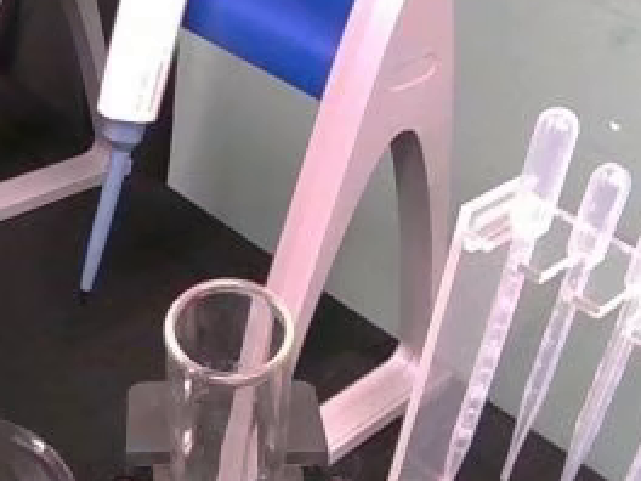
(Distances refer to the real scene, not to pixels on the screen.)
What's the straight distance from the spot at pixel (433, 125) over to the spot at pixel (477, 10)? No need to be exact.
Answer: Roughly 17 in.
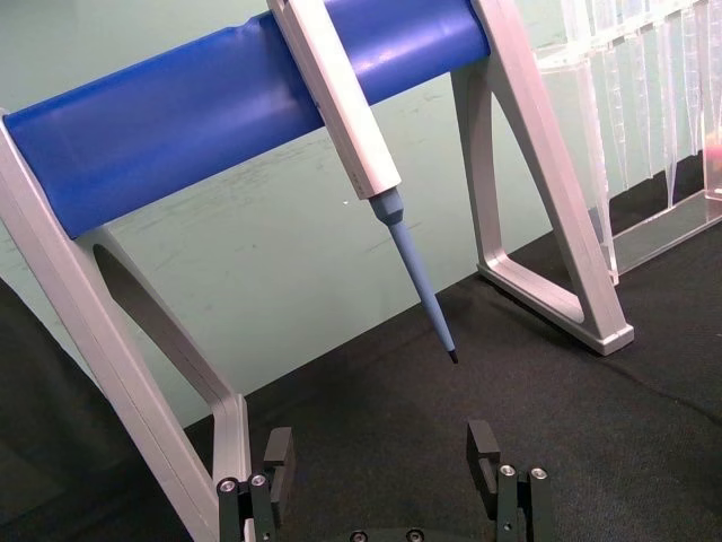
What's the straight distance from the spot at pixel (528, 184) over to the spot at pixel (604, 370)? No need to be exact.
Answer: Roughly 23 in.
